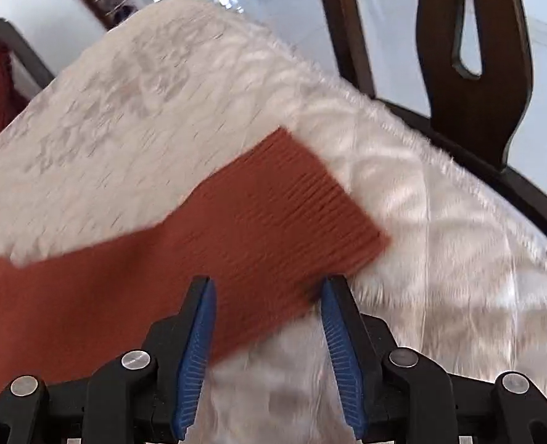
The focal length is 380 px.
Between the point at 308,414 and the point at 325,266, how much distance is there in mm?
54

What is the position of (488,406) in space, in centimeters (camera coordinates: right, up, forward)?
(4.5, -4.0, 6.5)

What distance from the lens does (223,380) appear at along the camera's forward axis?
134 mm

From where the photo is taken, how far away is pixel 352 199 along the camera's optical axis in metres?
0.15

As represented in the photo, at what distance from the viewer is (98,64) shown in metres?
0.40

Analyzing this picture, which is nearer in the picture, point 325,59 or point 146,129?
point 146,129

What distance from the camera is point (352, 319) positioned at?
96 mm

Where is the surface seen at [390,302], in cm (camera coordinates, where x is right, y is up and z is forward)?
(3.9, -2.8, 12.3)

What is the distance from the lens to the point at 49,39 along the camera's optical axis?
1.63 metres

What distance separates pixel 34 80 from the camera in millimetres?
733

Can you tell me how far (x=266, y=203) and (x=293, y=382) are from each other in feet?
0.26

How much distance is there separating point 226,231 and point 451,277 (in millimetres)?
96

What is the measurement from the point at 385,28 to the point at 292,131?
65.93 inches

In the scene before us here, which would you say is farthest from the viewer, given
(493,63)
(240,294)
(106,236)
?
(493,63)

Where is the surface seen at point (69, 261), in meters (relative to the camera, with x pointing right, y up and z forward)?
(-0.119, -0.025, 0.201)

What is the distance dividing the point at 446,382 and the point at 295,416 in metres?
0.06

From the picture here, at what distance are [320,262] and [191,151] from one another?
0.364 feet

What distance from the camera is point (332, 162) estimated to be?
163mm

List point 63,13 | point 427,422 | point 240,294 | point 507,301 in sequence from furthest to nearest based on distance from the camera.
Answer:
1. point 63,13
2. point 240,294
3. point 507,301
4. point 427,422

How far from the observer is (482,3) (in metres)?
0.27

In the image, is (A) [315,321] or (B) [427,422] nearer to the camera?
(B) [427,422]

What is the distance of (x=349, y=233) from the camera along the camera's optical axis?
143 millimetres

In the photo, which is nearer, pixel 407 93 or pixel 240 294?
pixel 240 294
